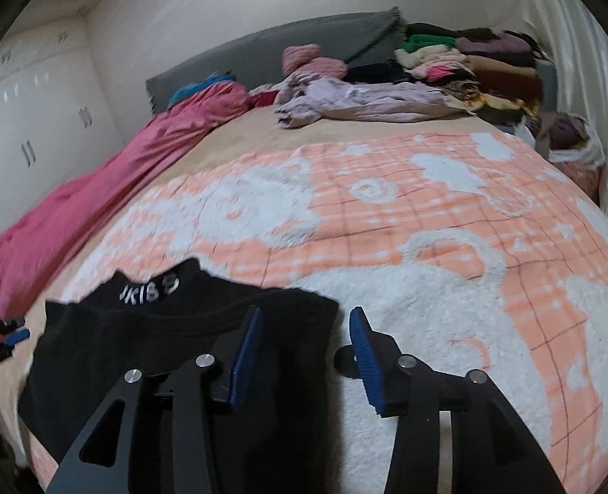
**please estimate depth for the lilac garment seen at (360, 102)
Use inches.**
Approx. 24.6 in

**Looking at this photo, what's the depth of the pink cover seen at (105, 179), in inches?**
Approx. 22.6 in

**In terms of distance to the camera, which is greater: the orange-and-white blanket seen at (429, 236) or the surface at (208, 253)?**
The surface at (208, 253)

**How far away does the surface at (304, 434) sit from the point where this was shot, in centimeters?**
Approx. 10.7 cm

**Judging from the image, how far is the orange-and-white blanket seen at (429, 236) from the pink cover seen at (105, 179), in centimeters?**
Approx. 84.9 cm

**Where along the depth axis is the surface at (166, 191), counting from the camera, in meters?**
Approx. 0.504 m

